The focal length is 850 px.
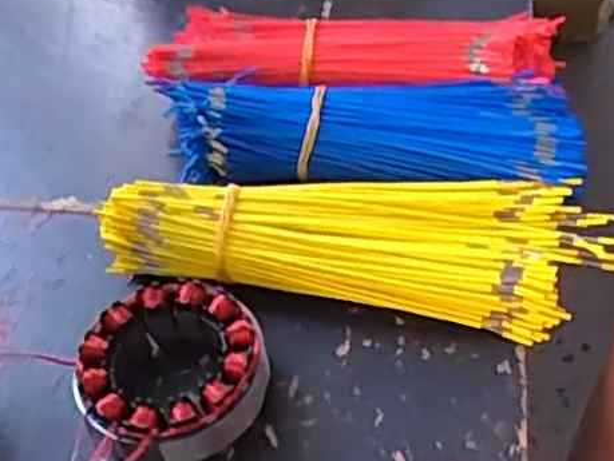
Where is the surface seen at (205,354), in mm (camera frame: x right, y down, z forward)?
(-52, 64, 435)

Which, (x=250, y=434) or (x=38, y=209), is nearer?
(x=250, y=434)

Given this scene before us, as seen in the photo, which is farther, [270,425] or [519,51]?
[519,51]

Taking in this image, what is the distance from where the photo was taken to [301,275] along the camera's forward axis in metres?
0.439

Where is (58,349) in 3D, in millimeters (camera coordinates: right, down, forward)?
(-132, 63, 452)

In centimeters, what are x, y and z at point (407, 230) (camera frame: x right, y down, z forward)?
(5.3, 0.0, 44.3)

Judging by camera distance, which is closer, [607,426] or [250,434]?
[250,434]

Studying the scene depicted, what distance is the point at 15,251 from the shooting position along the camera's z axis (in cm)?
50.1

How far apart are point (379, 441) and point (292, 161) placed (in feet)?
0.587

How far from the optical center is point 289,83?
1.768 ft

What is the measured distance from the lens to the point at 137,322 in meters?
0.419

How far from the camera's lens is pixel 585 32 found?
5.003 ft

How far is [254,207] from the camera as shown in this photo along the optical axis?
455 mm

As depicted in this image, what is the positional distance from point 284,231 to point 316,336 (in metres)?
0.057

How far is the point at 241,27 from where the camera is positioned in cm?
57.9

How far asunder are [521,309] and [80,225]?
10.21 inches

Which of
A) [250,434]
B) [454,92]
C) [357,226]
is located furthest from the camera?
[454,92]

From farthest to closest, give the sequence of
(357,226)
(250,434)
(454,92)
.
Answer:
1. (454,92)
2. (357,226)
3. (250,434)

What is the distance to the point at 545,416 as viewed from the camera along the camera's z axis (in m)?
1.033

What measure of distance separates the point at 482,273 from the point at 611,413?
125 millimetres

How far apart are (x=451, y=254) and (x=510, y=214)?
0.042 metres

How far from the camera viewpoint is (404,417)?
39.7 cm
